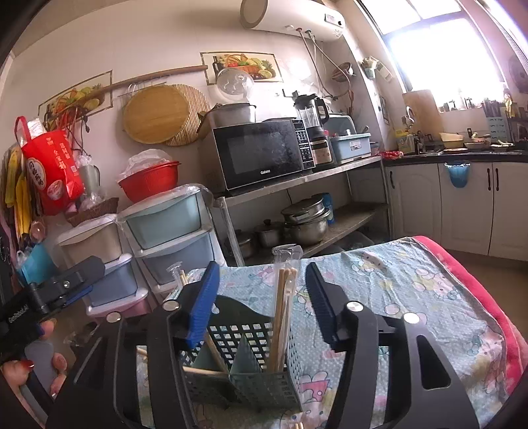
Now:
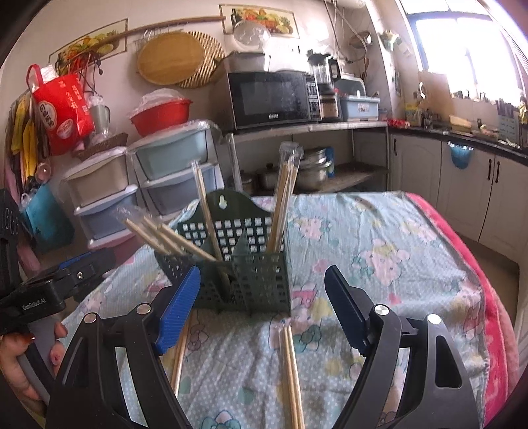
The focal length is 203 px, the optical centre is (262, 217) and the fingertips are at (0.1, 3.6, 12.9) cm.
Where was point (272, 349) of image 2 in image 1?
out of view
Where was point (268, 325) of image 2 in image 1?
[279, 422]
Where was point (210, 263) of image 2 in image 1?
[209, 377]
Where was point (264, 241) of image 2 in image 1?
[267, 342]
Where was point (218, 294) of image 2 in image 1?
[223, 396]
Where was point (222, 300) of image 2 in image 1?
[227, 400]
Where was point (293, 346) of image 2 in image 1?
out of view
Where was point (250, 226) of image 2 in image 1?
[249, 331]
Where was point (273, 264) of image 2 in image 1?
[277, 380]
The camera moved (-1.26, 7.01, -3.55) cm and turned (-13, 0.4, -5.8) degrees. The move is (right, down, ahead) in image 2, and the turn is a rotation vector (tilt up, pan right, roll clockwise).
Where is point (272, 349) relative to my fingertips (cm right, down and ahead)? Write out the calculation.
Same point in image 1: out of view, so can't triangulate
Depth by eye ≈ 20.2 cm
Right of the camera ≈ 1.2 cm
Down from the camera ≈ 15.6 cm
From the fingertips = (right, down, depth) - fingertips = (1.2, 15.6, 20.2) - (0.1, 3.6, 12.9) = (1.1, 12.0, 7.3) cm
Is that point where the fingertips would close? no
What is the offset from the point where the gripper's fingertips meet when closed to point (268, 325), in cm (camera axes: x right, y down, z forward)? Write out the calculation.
Same point in image 1: (279, 422)
Lens distortion: too large to triangulate
Depth by eye ≈ 23.6 cm
Right of the camera ≈ 0.9 cm
Down from the camera ≈ 14.0 cm
From the fingertips = (right, down, depth) - fingertips = (0.9, 14.0, 23.6) - (0.1, 3.6, 12.9) = (0.8, 10.4, 10.7) cm
Is that point where the fingertips would close? no
